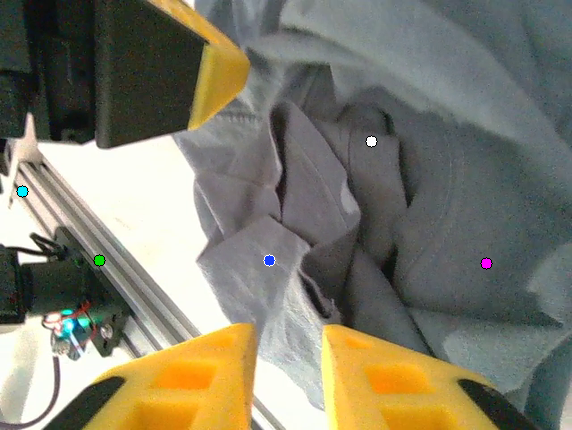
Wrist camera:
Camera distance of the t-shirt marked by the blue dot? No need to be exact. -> About 7 inches.
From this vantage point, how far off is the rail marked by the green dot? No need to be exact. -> Approximately 16 inches.
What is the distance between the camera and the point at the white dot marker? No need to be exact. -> The camera is 7 inches from the point at the white dot marker.
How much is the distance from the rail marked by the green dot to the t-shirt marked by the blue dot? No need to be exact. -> About 12 inches.
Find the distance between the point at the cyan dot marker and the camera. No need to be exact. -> Roughly 23 inches from the viewpoint.
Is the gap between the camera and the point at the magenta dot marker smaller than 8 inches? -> yep
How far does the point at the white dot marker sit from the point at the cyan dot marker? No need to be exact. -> Approximately 25 inches.
